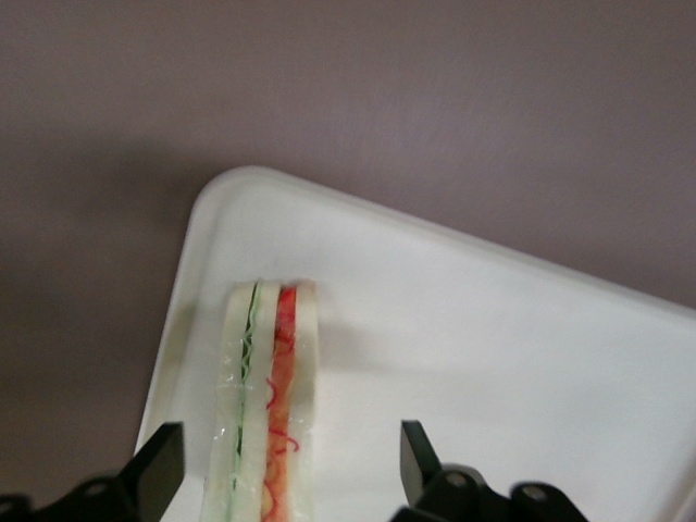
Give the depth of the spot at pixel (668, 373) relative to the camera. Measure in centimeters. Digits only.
27.9
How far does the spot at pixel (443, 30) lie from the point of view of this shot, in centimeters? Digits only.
21.7
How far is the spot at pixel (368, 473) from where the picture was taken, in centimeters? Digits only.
27.8
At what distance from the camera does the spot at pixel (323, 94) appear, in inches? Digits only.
8.7
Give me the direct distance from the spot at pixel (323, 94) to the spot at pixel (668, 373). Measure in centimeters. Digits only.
28.3
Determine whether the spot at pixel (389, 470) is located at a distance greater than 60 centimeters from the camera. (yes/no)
No.
